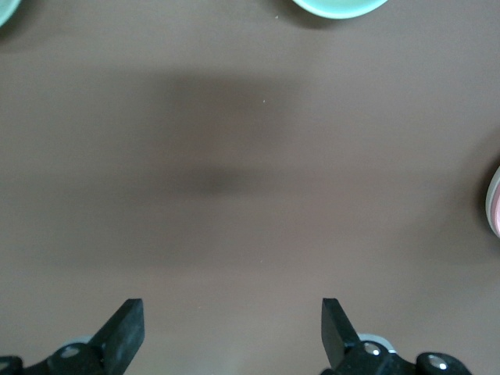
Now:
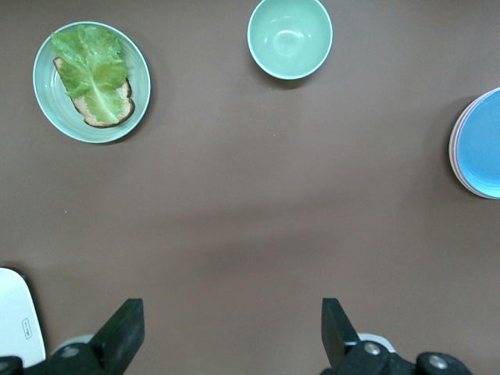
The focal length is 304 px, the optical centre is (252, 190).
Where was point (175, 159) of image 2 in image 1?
[87, 105]
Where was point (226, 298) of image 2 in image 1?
[149, 303]
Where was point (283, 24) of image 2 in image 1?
out of view
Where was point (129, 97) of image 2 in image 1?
out of view
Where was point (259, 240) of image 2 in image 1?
[208, 244]
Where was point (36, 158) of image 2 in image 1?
out of view
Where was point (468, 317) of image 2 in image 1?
[420, 347]
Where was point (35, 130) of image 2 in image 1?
out of view
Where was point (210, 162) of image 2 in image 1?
[149, 122]
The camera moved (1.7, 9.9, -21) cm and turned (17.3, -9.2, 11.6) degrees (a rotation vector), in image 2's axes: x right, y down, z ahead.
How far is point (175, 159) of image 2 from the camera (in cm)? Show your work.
In image 1: (87, 105)
Lens distortion: small
With the camera's turn undone = (87, 105) rotated by (-17.3, 9.2, -11.6) degrees = (145, 228)
Shift in y = 228 - 159 = 69 px
Pixels from centre = 228 - 190 = 38 px
Depth = (focal length * move down - pixels from centre * move ahead) / shift = (304 * 9.9 - 38 * (-21)) / 69 = (3009.6 - (-798)) / 69 = 3807.6 / 69 = 55.2 cm
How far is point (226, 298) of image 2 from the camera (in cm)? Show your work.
In image 1: (149, 303)
Lens distortion: small
With the camera's turn undone = (149, 303) rotated by (-17.3, 9.2, -11.6) degrees = (225, 435)
Shift in y = 435 - 298 = 137 px
Pixels from centre = 435 - 190 = 245 px
Depth = (focal length * move down - pixels from centre * move ahead) / shift = (304 * 9.9 - 245 * (-21)) / 137 = (3009.6 - (-5145)) / 137 = 8154.6 / 137 = 59.5 cm
